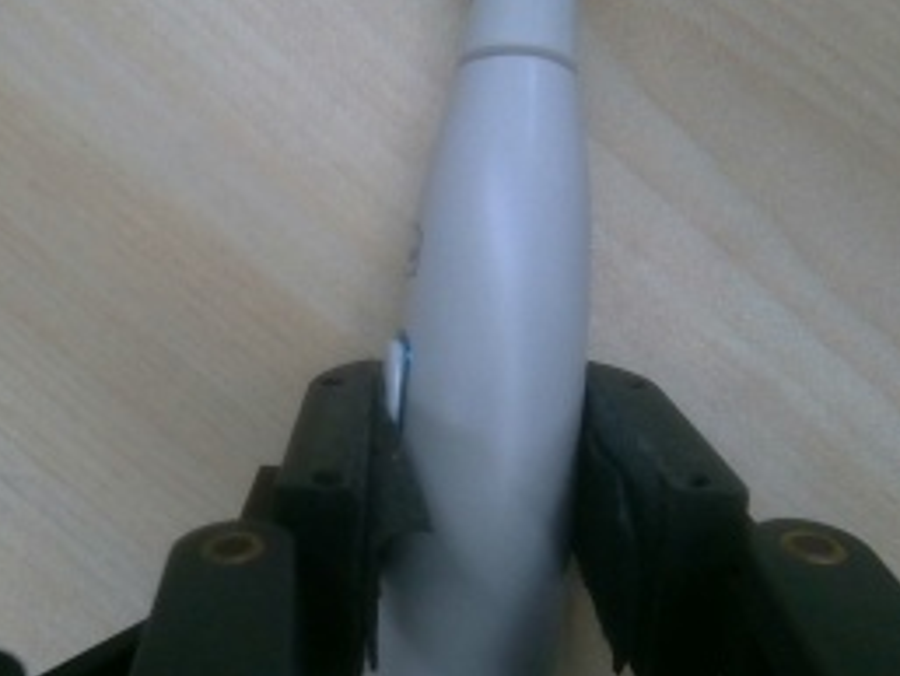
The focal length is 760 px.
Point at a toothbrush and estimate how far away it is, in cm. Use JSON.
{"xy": [485, 362], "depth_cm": 8.3}
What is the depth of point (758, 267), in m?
0.116
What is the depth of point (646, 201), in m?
0.116
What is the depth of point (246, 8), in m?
0.117
